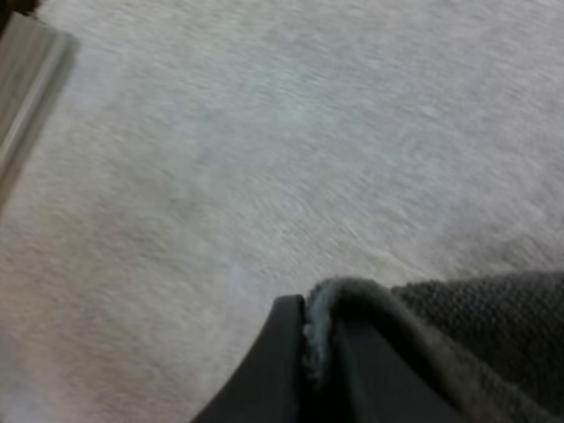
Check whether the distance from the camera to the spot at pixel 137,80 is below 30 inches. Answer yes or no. yes
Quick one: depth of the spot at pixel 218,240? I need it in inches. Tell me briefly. 11.8 inches.
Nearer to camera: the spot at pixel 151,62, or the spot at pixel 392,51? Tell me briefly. The spot at pixel 392,51 is closer.
